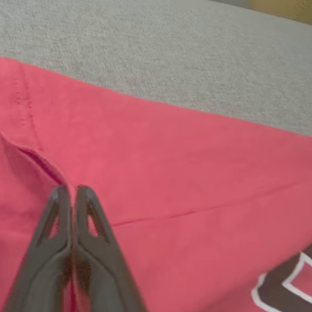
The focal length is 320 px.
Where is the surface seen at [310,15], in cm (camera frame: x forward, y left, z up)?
(60.6, -24.8, 23.2)

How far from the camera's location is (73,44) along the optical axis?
0.190 m

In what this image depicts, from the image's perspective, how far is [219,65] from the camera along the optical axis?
0.815ft

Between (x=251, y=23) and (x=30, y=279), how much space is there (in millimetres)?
325

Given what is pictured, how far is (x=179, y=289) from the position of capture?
110 mm

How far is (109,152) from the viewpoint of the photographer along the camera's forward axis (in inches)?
5.69

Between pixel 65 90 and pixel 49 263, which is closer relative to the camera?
pixel 49 263

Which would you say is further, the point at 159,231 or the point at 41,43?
the point at 41,43

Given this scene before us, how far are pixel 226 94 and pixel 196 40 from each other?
0.193 feet

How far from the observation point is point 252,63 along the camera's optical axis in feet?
0.895

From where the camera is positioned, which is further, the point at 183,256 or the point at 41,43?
the point at 41,43

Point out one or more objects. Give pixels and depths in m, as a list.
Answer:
- garment (175, 168): 0.156 m

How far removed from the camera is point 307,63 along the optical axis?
1.055ft

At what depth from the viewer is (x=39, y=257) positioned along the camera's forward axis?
0.228 ft

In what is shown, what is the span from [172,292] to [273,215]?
0.064 meters

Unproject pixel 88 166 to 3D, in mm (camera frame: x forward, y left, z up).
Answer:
(135, 29, -4)

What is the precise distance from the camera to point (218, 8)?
0.323 meters

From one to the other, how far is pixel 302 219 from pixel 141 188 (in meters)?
0.071
